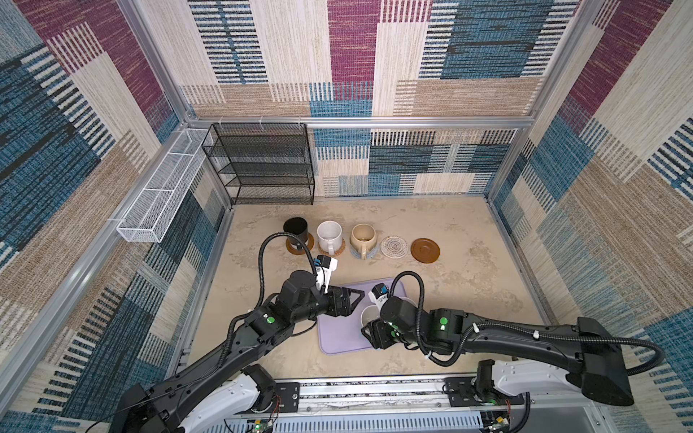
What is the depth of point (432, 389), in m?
0.783
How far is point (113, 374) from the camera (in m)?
0.659
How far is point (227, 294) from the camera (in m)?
0.952
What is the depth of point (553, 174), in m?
0.884
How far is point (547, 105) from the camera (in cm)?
90.6
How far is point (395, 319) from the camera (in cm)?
56.9
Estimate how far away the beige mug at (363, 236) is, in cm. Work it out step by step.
Physical size ≈ 10.8 cm
Edge pixels: (355, 224), (371, 248)
Size in pixels = √((371 − 355)² + (248 − 224)²) = 29 px
Focal length ≈ 270 px
Depth = focal length × physical size ÷ size in pixels = 270 × 10.8 ÷ 29 = 100.6 cm
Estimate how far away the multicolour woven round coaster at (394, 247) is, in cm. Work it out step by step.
Physical size ≈ 10.7 cm
Edge pixels: (384, 237), (403, 257)
Size in pixels = √((403 − 384)² + (257 − 237)²) = 28 px
Depth = focal length × physical size ÷ size in pixels = 270 × 10.7 ÷ 28 = 103.2 cm
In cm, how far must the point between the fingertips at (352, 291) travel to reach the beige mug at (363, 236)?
32.1
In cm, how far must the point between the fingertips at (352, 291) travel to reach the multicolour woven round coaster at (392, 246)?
35.6
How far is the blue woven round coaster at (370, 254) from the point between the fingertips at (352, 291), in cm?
30.2
